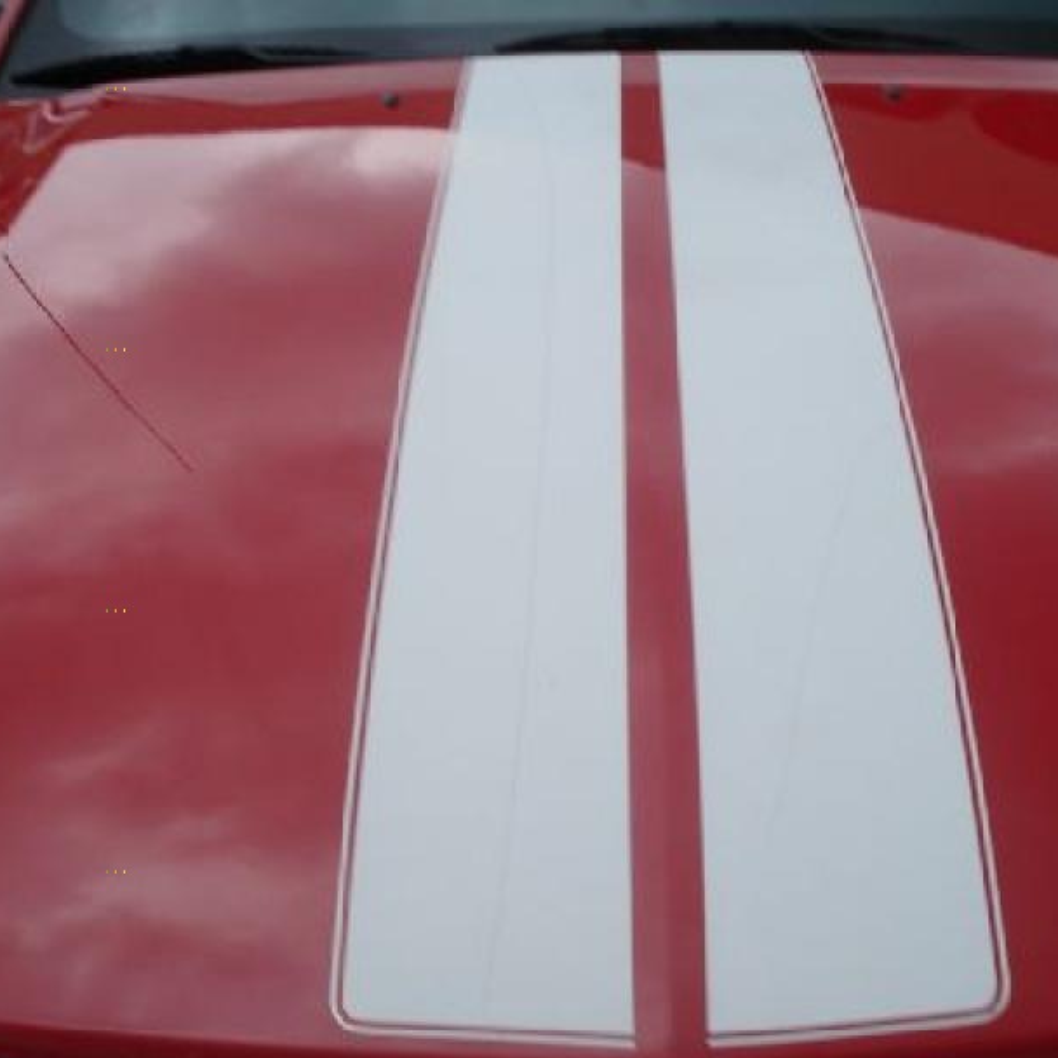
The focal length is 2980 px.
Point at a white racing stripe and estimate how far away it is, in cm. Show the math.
Location: (508, 597)
Endpoints: (481, 1032), (538, 63)
Apparent size = √((538 - 481)² + (1032 - 63)²) = 971 px
Real size ≈ 76.5 cm
Distance = focal length × real size / apparent size = 2980 × 76.5 / 971 = 234.8 cm
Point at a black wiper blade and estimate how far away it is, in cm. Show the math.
Location: (736, 39)
Endpoints: (495, 49), (961, 46)
Apparent size = √((961 - 495)² + (49 - 46)²) = 466 px
Real size ≈ 52.8 cm
Distance = focal length × real size / apparent size = 2980 × 52.8 / 466 = 337.6 cm
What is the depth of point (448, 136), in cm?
310.8
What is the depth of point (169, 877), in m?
2.191
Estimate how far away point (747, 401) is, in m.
2.613
